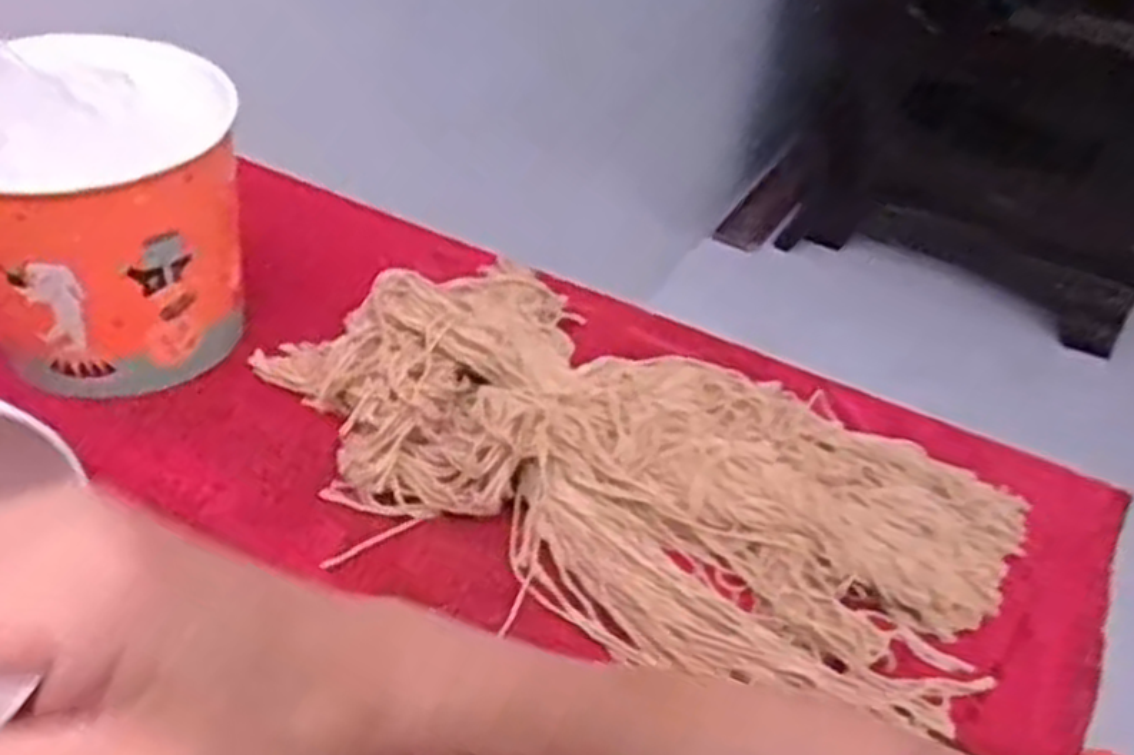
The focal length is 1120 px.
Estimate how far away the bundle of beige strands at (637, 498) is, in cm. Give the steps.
Endpoints: (259, 351), (994, 684)
True size ≈ 40.7 cm
Size in the image = √((994 − 259)² + (684 − 351)²) = 807 px
Distance = focal length × true size / size in the image = 1120 × 40.7 / 807 = 56.5 cm
